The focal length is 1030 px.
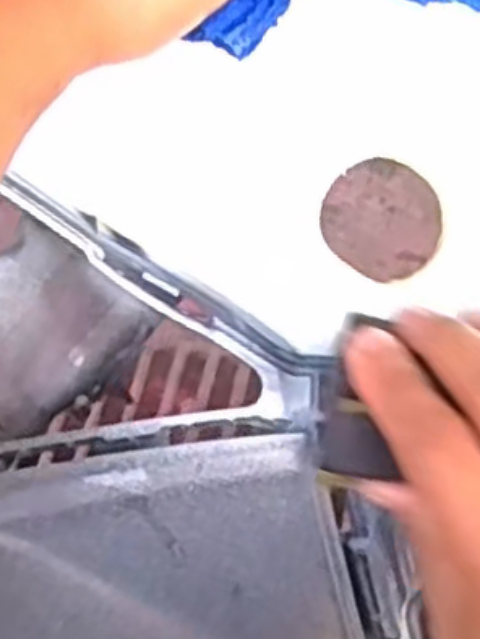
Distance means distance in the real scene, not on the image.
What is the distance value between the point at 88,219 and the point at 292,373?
9.1cm

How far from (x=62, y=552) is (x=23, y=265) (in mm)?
104

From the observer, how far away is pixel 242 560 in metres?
0.372

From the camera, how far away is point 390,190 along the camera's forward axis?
359mm

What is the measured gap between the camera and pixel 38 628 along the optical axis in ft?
1.145

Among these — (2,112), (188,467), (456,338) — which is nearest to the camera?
(2,112)

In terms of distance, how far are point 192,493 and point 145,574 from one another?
1.24 inches

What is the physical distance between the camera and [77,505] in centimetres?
35.3

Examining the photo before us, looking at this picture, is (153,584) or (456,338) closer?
(456,338)

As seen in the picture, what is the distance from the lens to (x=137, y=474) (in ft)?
1.173

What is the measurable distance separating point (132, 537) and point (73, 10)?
174mm

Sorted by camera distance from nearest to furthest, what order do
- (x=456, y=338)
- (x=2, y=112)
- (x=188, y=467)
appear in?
(x=2, y=112), (x=456, y=338), (x=188, y=467)

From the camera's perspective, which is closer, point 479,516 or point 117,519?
point 479,516

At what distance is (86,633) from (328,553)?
0.090 m

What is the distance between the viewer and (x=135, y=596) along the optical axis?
1.188ft

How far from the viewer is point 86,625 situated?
1.166ft

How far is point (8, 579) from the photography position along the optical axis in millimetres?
346

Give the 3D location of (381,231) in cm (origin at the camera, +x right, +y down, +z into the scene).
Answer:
(5.0, -3.1, 36.0)

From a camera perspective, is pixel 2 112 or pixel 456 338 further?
pixel 456 338

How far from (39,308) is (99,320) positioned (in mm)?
23

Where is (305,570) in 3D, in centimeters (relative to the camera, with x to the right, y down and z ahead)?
(2.4, 9.1, 37.9)

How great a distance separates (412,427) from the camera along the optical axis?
0.311m

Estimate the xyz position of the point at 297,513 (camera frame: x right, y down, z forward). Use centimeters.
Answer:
(2.1, 6.9, 37.4)
